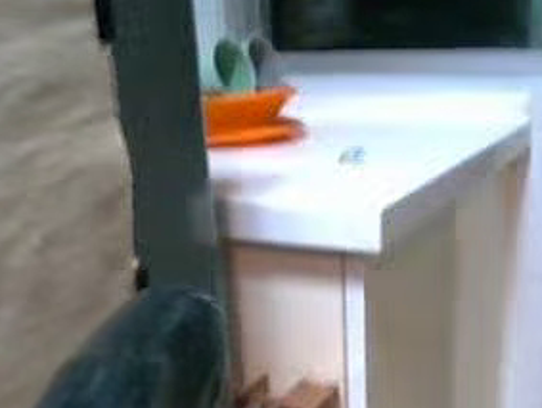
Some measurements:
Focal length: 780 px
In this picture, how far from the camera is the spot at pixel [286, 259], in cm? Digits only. 66.6
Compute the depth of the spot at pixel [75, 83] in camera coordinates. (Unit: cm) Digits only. 39.1
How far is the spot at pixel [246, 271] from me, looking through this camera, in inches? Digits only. 26.9
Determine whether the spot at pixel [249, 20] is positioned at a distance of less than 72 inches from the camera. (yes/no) yes
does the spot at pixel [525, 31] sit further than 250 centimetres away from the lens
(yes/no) no
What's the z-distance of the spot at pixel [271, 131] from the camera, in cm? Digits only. 91.7
